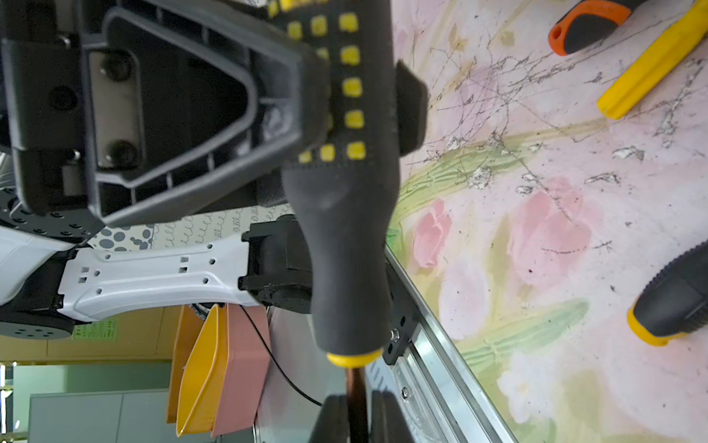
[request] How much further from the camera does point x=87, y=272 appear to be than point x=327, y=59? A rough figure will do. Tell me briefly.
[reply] Depth difference is 32 centimeters.
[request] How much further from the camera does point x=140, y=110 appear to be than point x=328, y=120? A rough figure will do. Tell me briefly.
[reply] Depth difference is 3 centimeters.
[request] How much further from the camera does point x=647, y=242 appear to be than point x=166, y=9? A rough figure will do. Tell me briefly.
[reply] Depth difference is 12 centimeters.
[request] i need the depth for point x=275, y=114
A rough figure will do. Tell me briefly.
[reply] The depth is 7 centimeters.
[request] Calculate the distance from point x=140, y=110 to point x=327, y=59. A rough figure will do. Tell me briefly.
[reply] The distance is about 6 centimeters.
